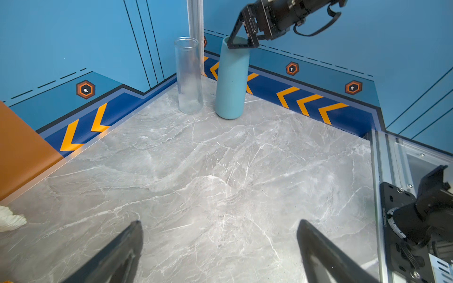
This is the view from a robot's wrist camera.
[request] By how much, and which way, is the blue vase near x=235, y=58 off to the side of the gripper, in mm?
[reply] Just about 41 mm to the right.
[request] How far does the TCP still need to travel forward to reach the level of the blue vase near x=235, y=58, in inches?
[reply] Something like 14.8 in.
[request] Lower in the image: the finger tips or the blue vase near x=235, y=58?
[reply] The finger tips are lower in the image.
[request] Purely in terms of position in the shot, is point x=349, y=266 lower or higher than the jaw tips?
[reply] In the shot, point x=349, y=266 appears lower than the jaw tips.
